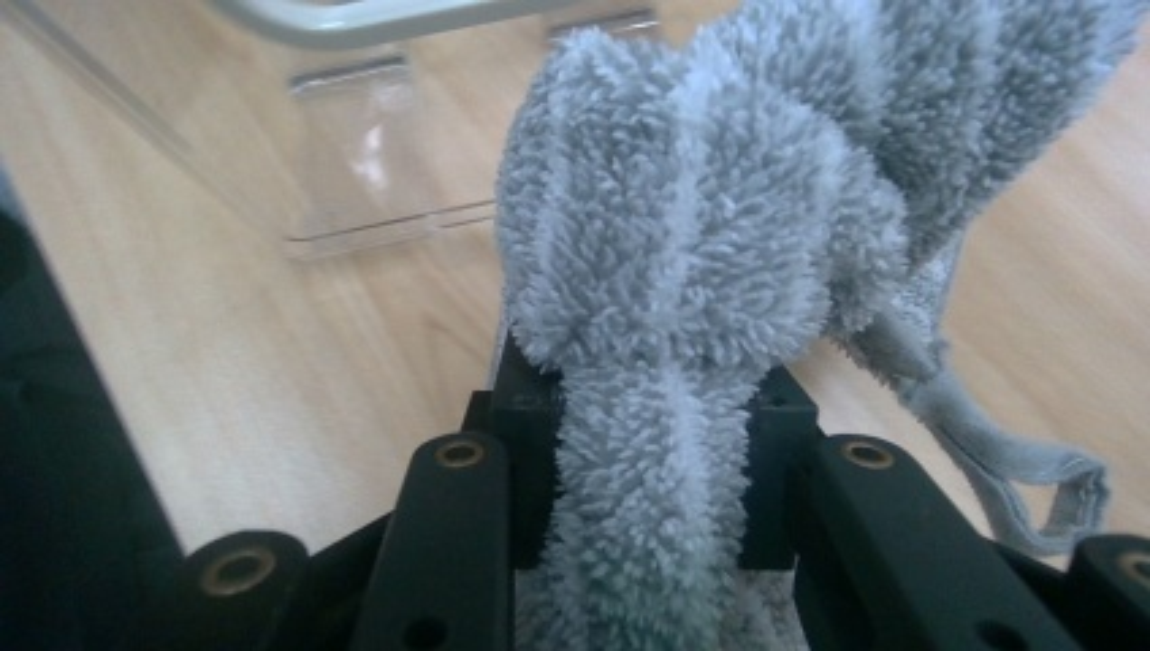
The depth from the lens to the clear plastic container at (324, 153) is 219 mm.
